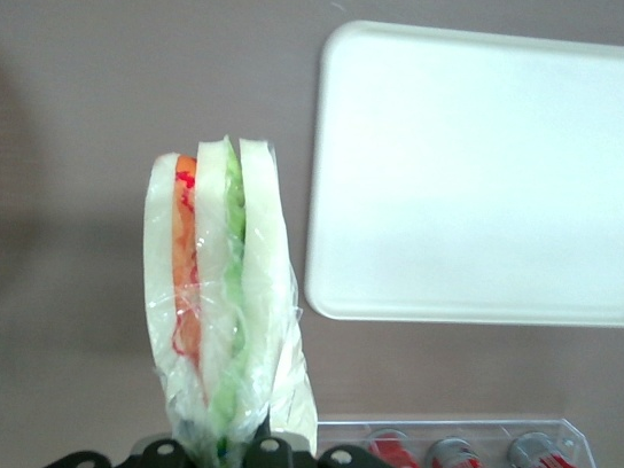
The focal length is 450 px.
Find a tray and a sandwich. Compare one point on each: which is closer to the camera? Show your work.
Tray: at (483, 171), depth ≈ 41.9 cm
Sandwich: at (219, 297), depth ≈ 12.6 cm
Depths: 12.6 < 41.9
Answer: sandwich
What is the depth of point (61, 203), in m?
0.40
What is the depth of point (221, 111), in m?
0.39
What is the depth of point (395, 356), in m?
0.47
